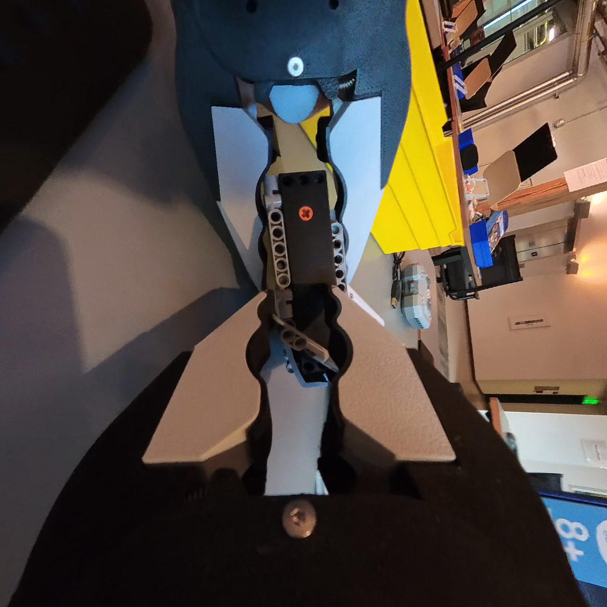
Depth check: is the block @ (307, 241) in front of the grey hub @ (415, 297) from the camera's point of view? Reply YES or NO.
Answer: YES.
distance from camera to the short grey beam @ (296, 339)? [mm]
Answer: 153
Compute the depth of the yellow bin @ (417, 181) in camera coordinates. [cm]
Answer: 30.3
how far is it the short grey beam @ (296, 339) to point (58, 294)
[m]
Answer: 0.101
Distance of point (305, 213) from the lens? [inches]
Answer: 5.9
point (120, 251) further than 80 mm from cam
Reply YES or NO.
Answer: YES.
